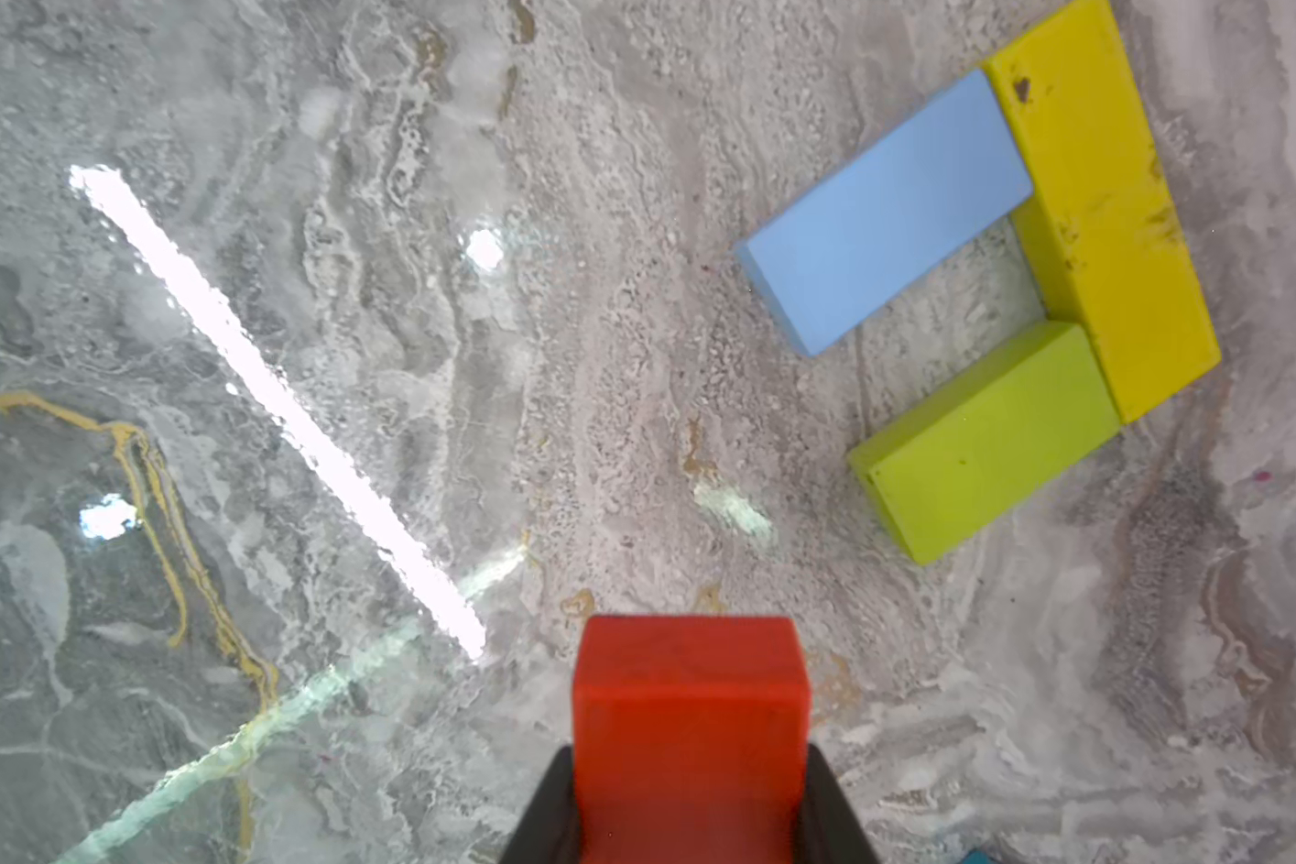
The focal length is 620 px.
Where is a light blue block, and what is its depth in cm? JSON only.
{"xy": [884, 219], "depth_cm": 13.3}
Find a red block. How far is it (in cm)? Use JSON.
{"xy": [689, 688], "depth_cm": 7.6}
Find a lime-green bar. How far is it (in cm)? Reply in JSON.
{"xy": [1024, 413], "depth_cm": 14.9}
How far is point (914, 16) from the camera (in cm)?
13.9
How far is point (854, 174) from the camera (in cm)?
13.0
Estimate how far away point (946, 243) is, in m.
0.14
